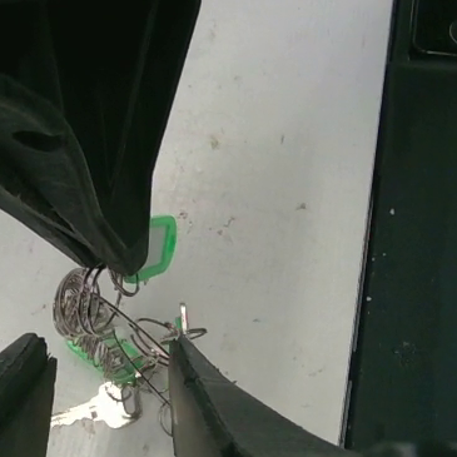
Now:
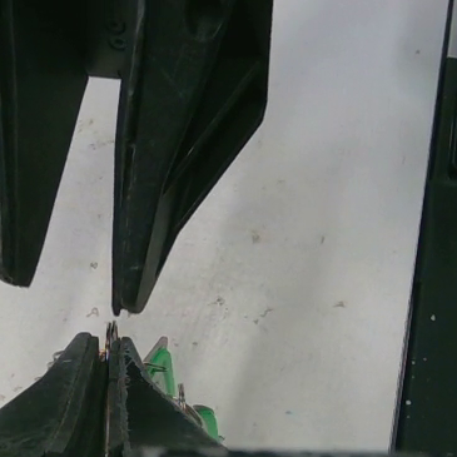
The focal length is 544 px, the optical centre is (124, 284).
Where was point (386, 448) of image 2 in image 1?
[349, 346]
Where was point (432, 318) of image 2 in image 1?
[391, 212]
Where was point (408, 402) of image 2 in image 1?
[369, 298]
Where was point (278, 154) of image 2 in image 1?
[233, 47]
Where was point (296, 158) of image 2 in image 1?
[251, 49]
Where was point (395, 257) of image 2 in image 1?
[354, 151]
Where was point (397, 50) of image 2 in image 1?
out of view
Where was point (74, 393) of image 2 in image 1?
on the gripper
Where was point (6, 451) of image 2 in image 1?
on the gripper
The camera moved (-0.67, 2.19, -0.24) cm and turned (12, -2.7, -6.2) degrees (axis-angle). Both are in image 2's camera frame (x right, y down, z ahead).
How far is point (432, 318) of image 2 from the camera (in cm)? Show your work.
Same point in image 1: (391, 212)
Lens distortion: small
With the camera's turn undone = (391, 212) rotated by (-12, 2.7, 6.2) degrees = (424, 357)
Disparity in y = 357 − 318 = 39 px
Pixels from centre = 357 − 284 = 73 px
Depth = (focal length × move down − pixels from centre × move ahead) ÷ disparity = (544 × 2.19 − 73 × (-0.24)) ÷ 39 = (1191.36 − (-17.52)) ÷ 39 = 1208.88 ÷ 39 = 31.0 cm
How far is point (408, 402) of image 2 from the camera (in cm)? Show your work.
Same point in image 1: (369, 298)
Lens distortion: small
With the camera's turn undone = (369, 298) rotated by (-12, 2.7, 6.2) degrees = (400, 446)
Disparity in y = 446 − 402 = 44 px
Pixels from centre = 446 − 284 = 162 px
Depth = (focal length × move down − pixels from centre × move ahead) ÷ disparity = (544 × 2.19 − 162 × (-0.24)) ÷ 44 = (1191.36 − (-38.88)) ÷ 44 = 1230.24 ÷ 44 = 28.0 cm
